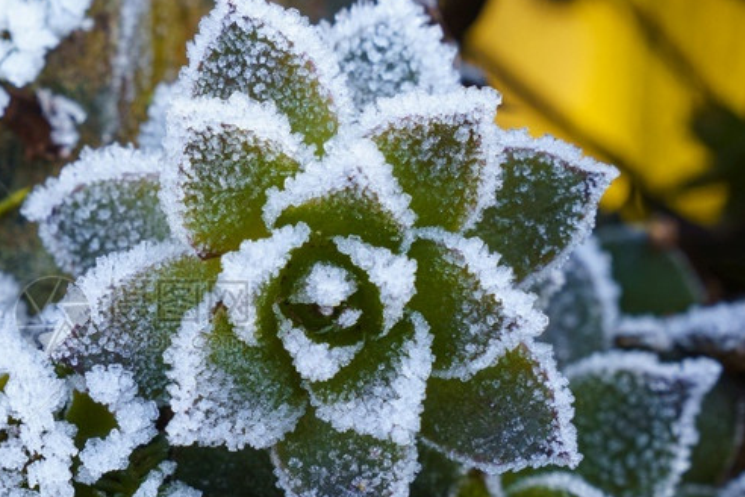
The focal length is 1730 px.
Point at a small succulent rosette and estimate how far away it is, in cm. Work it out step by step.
Position in the image: (330, 258)
Edges: (149, 131), (576, 449)
Size in pixels = √((576 − 149)² + (449 − 131)²) = 532 px
Real size ≈ 5.1 cm
Distance from the camera = focal length × real size ÷ size in pixels = 1730 × 5.1 ÷ 532 = 16.6 cm
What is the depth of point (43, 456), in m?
0.169
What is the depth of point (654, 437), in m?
0.199
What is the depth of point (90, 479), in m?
0.170
